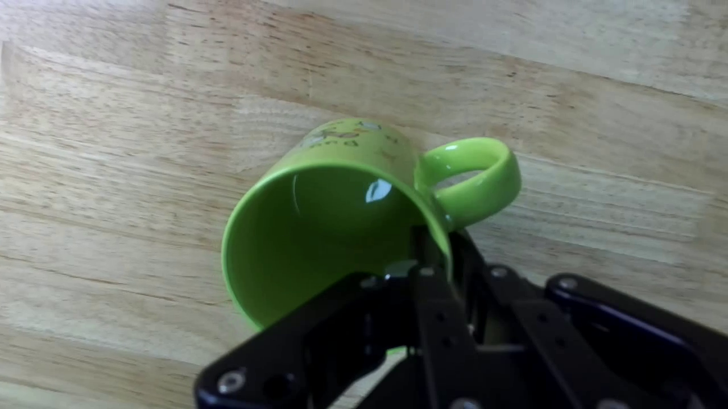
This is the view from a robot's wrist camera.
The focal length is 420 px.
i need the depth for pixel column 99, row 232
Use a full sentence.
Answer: Pixel column 99, row 232 has a depth from the camera of 11.1 inches.
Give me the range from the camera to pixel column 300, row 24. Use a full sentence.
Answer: The range from the camera to pixel column 300, row 24 is 9.4 inches.
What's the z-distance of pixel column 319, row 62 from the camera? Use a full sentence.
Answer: In camera coordinates, pixel column 319, row 62 has a depth of 9.6 inches.
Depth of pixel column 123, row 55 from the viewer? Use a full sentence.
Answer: The camera is separated from pixel column 123, row 55 by 9.7 inches.
